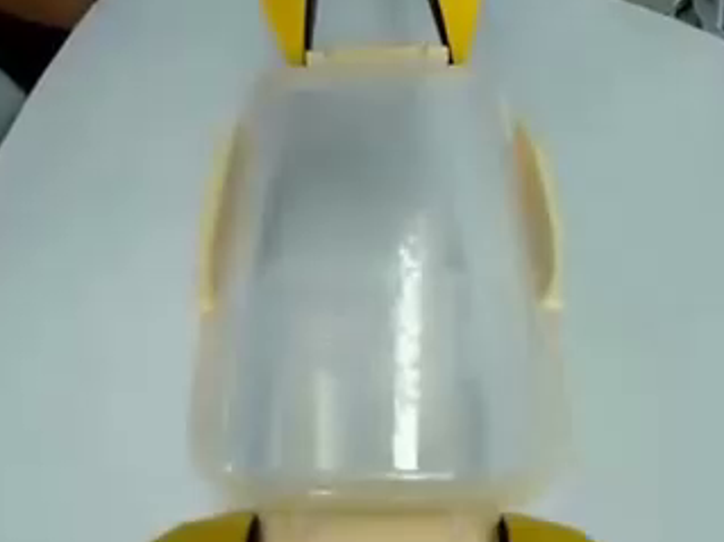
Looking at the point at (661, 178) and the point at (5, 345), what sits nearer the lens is the point at (5, 345).
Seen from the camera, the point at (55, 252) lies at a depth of 25 centimetres.
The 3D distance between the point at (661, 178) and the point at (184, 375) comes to 37 centimetres.
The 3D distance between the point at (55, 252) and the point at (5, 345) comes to 7 centimetres.
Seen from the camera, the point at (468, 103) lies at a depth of 34 centimetres.
